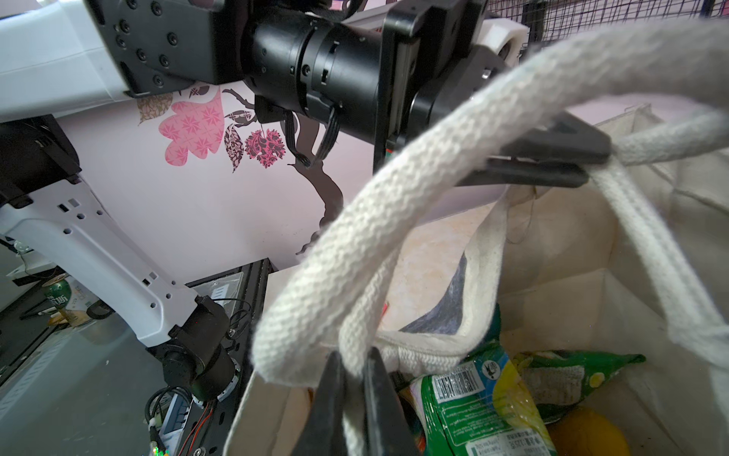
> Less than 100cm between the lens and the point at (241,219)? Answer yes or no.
Yes.
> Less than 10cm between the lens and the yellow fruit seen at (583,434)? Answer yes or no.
No.
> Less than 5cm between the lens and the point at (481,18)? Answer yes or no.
No.
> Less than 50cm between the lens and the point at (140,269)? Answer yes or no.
Yes.
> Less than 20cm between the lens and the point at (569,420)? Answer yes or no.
No.
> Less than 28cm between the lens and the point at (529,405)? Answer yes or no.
Yes.
